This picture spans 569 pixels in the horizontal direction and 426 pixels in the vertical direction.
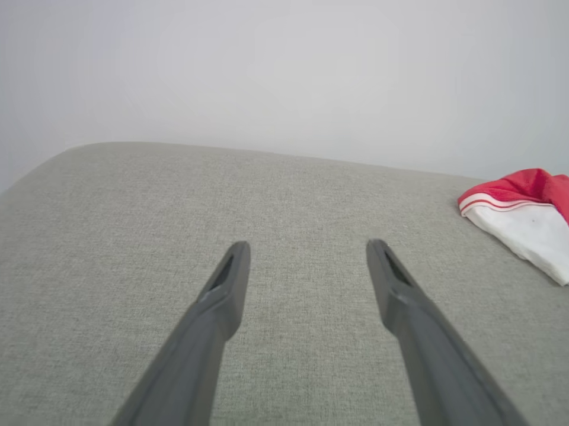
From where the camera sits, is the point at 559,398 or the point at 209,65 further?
the point at 209,65

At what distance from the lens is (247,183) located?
357 millimetres

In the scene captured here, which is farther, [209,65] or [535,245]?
[209,65]

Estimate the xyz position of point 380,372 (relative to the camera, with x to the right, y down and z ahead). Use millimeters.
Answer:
(64, 107, 192)

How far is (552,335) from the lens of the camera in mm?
215

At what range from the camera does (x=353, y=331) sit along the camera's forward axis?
0.692ft

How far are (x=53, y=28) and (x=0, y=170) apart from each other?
0.337 meters

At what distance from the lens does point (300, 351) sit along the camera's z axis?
20.0 centimetres

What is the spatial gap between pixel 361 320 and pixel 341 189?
17.9 centimetres

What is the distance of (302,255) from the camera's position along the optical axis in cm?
26.3

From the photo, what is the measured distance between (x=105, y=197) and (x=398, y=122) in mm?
489

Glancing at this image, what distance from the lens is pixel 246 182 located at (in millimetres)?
360

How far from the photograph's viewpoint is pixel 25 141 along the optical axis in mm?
592

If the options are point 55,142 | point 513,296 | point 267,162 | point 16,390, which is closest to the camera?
point 16,390

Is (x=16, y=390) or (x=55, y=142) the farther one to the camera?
(x=55, y=142)

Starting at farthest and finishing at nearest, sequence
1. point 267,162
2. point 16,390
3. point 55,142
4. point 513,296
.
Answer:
1. point 55,142
2. point 267,162
3. point 513,296
4. point 16,390

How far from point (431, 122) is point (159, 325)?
1.835ft

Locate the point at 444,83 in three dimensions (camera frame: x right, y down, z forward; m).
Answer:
(0.288, -0.235, 0.498)

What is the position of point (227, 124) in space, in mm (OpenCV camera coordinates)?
(-107, -166, 556)

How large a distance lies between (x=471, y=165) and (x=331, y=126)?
32.7cm

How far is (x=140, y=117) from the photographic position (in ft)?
1.827

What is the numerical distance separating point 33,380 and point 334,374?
18.3 centimetres

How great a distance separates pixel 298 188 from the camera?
0.354 metres
